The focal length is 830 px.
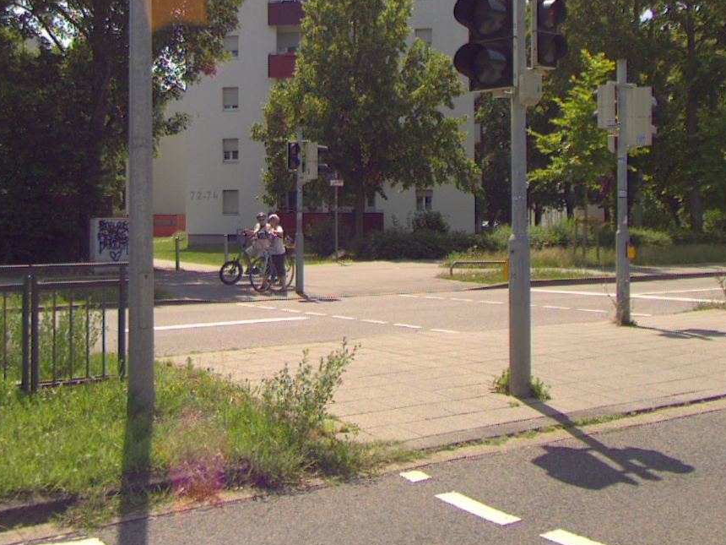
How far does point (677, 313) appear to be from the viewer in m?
11.7

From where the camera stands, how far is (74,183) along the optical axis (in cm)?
2111

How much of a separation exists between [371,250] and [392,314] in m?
16.7

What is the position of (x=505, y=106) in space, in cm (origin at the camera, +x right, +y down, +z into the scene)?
(109, -125, 673)

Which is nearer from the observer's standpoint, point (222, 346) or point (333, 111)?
point (222, 346)

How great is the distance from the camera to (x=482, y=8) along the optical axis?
21.5 feet

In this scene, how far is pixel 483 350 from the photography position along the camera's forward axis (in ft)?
26.5

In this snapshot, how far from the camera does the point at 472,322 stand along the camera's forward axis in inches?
439

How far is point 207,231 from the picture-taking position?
143ft

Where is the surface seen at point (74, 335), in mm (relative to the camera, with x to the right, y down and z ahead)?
(-2305, 504, 6459)

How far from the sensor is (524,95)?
667 cm

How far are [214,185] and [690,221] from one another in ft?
73.4

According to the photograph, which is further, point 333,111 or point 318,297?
point 333,111

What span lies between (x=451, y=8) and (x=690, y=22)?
35.5 m

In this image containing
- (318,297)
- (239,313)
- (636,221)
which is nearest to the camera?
(239,313)

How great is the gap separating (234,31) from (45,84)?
75.1 ft

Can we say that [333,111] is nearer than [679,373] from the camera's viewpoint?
No

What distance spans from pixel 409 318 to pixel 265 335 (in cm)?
255

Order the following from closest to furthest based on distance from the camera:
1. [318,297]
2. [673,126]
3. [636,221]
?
[318,297], [636,221], [673,126]

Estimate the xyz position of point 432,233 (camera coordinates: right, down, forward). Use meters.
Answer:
(2.22, -1.26, 28.69)

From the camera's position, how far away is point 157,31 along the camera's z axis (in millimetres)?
18441

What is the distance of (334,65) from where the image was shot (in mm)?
30619

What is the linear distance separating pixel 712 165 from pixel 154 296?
2354cm
